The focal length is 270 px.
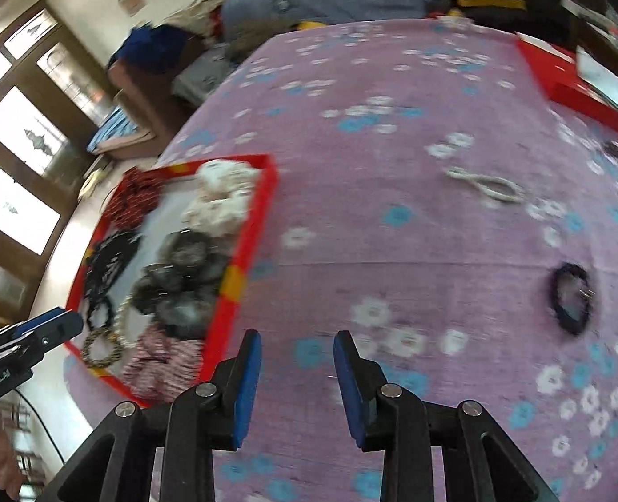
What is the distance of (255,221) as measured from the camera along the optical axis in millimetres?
243

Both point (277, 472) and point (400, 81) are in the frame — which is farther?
point (400, 81)

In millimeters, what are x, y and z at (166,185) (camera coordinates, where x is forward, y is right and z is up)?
(330, -194, 92)

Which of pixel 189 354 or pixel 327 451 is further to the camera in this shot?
pixel 189 354

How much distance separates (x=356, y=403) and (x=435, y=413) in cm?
2.6

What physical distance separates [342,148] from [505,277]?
20.2 centimetres

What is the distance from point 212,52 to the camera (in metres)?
1.415

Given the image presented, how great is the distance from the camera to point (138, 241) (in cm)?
27.7

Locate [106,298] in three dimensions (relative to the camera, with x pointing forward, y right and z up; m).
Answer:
(0.259, -0.243, -0.054)

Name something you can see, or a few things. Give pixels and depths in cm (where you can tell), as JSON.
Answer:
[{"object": "pale bead bracelet", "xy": [487, 185]}, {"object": "black hair band", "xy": [570, 298]}, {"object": "red box", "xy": [567, 80]}, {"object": "purple flowered cloth", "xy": [390, 182], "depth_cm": 24.0}, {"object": "tray", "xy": [252, 236], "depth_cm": 23.9}]

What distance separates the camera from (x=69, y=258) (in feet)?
6.286

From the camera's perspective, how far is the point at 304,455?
0.154 m

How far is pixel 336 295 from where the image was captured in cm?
20.6

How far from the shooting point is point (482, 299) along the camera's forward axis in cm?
17.1

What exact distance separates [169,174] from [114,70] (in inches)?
62.41

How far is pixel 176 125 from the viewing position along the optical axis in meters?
1.594

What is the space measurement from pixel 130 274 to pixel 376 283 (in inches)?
10.75

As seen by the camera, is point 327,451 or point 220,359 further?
point 220,359
